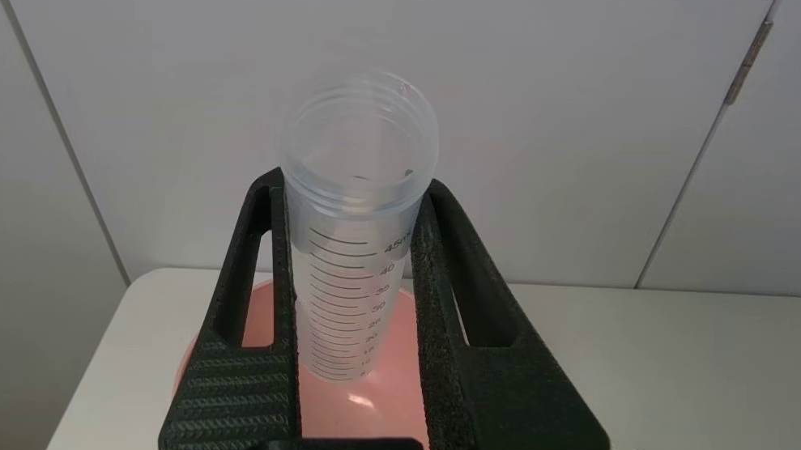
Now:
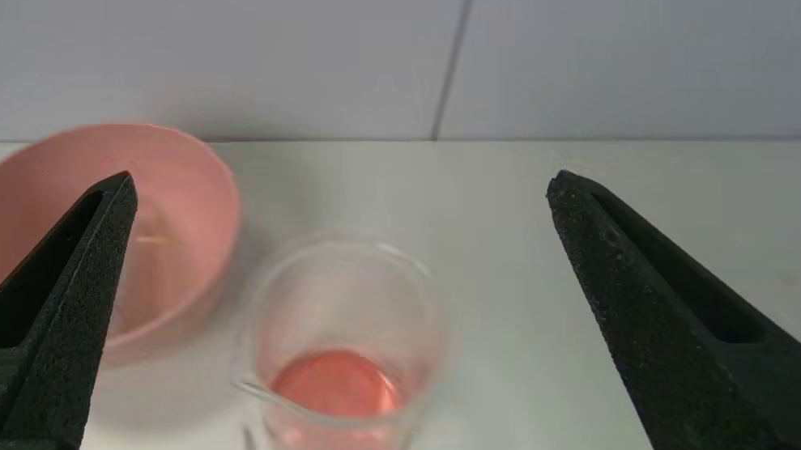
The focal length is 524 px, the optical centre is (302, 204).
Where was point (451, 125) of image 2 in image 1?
[656, 275]
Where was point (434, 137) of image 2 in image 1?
[637, 285]
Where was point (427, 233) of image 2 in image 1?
[646, 403]
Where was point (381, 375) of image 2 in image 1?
out of view
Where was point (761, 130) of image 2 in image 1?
out of view
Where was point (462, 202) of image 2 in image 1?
[683, 367]
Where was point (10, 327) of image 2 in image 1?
on the gripper
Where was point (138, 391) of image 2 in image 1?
out of view
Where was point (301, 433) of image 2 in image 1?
out of view
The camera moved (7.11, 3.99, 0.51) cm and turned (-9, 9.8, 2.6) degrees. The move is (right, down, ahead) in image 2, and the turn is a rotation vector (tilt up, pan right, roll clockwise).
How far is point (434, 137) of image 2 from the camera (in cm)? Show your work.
Match in image 1: (637, 285)
Lens distortion: small
Without the rotation = (637, 285) rotated by (9, -9.8, -2.6) degrees = (521, 187)
Shift in x = 521 − 434 = 87 px
Pixels from centre = 521 − 302 = 219 px
Depth = (focal length × move right − pixels from centre × move ahead) ÷ shift = (524 × 7.11 − 219 × 0.51) ÷ 87 = (3725.64 − 111.69) ÷ 87 = 3613.95 ÷ 87 = 41.5 cm
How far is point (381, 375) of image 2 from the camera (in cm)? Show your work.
Match in image 1: out of view, so can't triangulate
Depth by eye ≈ 29.4 cm
